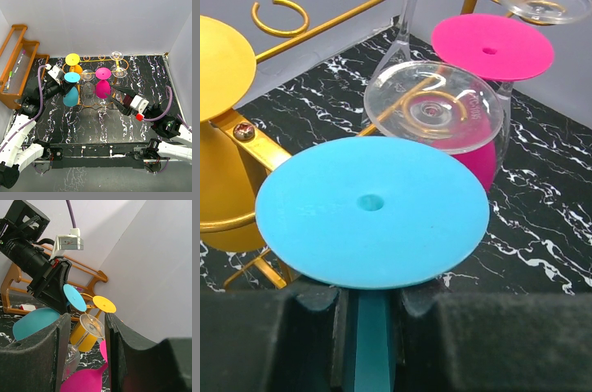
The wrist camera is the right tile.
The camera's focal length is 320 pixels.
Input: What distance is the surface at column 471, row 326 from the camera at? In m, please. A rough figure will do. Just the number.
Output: 0.03
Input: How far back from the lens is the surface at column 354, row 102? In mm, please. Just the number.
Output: 662
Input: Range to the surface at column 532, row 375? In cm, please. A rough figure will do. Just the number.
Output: 3
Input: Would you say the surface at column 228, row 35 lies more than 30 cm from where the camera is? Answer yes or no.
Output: no
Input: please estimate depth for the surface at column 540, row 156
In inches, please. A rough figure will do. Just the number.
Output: 25
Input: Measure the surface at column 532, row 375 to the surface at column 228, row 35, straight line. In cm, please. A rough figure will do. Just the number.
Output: 19
